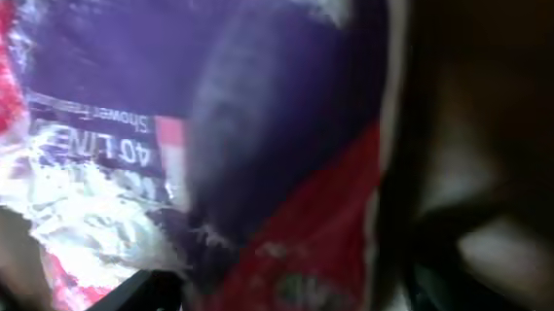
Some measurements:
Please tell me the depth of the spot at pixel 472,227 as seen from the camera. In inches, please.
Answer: Approximately 3.2 in.
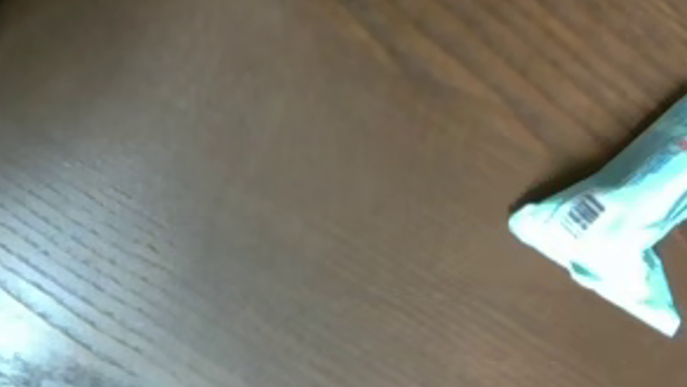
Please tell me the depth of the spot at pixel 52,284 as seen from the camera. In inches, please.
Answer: Approximately 13.4 in.
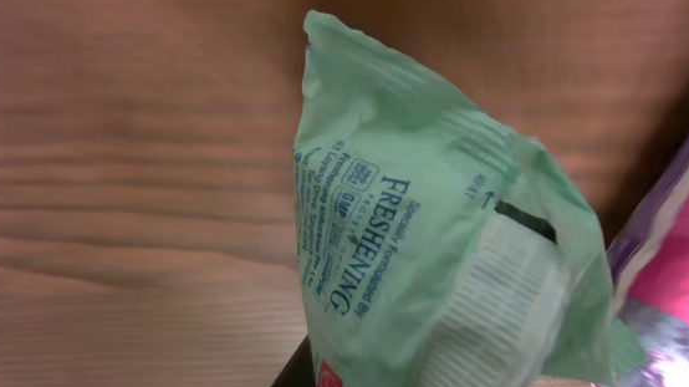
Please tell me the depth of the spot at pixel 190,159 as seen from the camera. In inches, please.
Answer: Approximately 6.9 in.
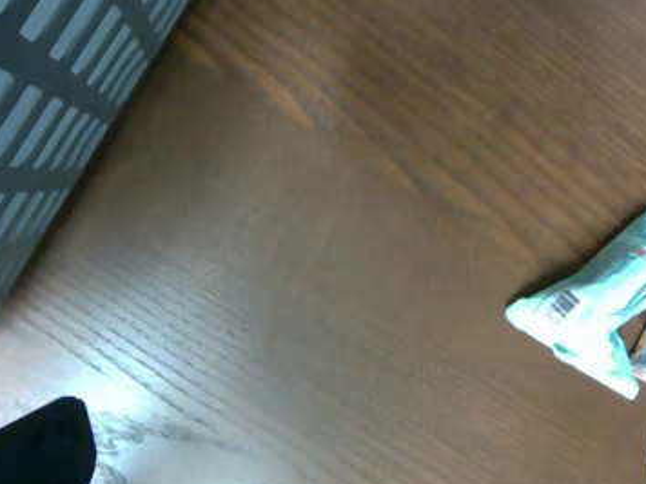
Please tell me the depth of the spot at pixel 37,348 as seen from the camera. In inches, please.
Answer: Approximately 13.5 in.
